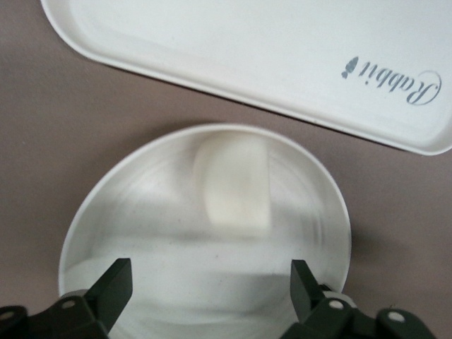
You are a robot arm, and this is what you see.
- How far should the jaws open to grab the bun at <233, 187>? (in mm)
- Looks like 49 millimeters.
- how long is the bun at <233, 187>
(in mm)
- My estimate is 73 millimeters.
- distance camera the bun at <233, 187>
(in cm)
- Its depth is about 17.9 centimeters.
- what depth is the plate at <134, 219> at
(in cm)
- Close to 18.2 centimeters.
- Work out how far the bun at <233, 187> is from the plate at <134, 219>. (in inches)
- Roughly 2.7 inches.
